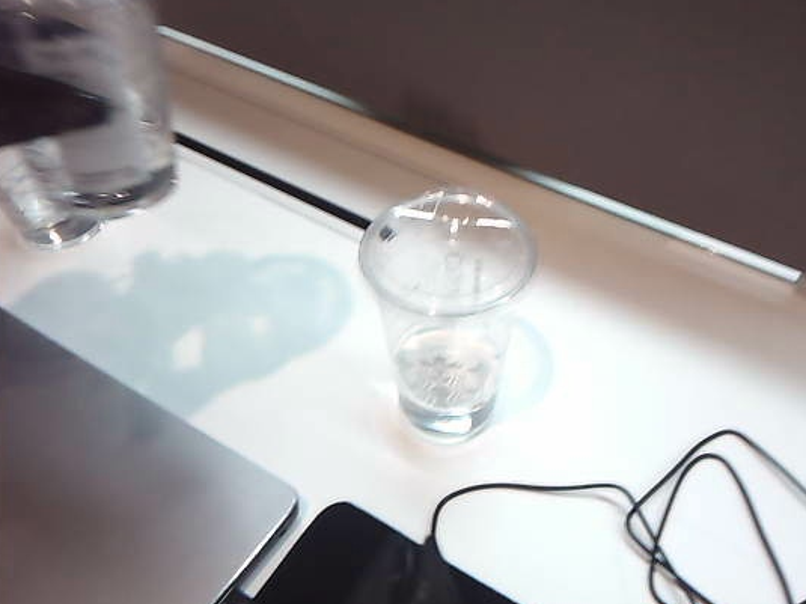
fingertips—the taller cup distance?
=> 9.7 inches
